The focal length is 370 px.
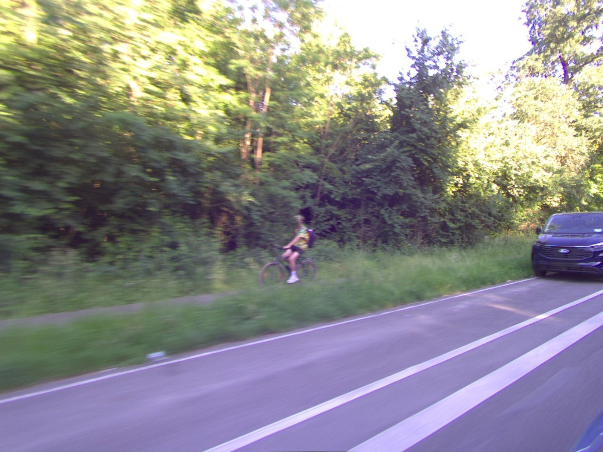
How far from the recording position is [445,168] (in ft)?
48.6

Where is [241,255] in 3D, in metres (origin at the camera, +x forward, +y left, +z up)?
(11.29, 1.79, -0.85)

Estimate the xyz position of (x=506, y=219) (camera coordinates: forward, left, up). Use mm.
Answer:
(21847, -12215, 382)

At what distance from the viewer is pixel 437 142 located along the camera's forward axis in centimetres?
1572

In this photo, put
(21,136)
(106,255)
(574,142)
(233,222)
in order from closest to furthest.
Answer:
(21,136), (106,255), (233,222), (574,142)

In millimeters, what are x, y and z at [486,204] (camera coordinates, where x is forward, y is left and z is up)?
(19833, -10014, 1102)

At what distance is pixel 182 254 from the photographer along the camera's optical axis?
30.0ft

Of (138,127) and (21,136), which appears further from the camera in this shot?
(138,127)

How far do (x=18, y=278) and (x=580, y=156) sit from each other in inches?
1256

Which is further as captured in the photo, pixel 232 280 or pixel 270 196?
pixel 270 196

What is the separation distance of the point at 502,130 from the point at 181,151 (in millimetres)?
19837

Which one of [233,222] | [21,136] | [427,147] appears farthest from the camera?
[427,147]

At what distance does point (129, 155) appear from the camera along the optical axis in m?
8.58

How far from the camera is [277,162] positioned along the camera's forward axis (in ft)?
42.7

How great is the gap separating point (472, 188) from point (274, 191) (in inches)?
436

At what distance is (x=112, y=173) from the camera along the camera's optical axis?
26.6 feet

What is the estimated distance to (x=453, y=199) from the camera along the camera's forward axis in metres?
18.6

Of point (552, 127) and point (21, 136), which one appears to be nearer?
point (21, 136)

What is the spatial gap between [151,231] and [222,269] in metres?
2.01

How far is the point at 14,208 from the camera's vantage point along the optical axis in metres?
7.66

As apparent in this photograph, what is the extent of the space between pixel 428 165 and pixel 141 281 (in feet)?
39.9

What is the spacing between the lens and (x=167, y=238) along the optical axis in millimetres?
9581

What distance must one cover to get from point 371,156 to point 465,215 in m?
7.58
